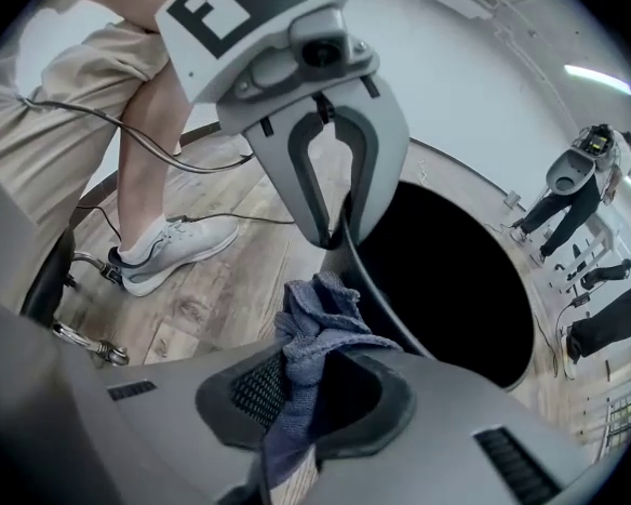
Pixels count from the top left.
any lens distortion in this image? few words Yes, strong fisheye-style distortion.
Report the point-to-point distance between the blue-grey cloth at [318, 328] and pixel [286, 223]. About 0.406 m, straight-line.
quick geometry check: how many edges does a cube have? A cube has 12 edges.
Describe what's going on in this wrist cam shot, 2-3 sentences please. A grey two-jaw gripper is at the rim of a round container with a dark interior, and a blue-grey cloth is bunched up in the foreground. A person in beige bottoms and light sneakers is close by on the left. Other people in dark trousers are further back on the right, in a room with white walls and a wood-look floor.
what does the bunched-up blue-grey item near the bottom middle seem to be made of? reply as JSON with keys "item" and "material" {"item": "blue-grey cloth", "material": "fabric"}
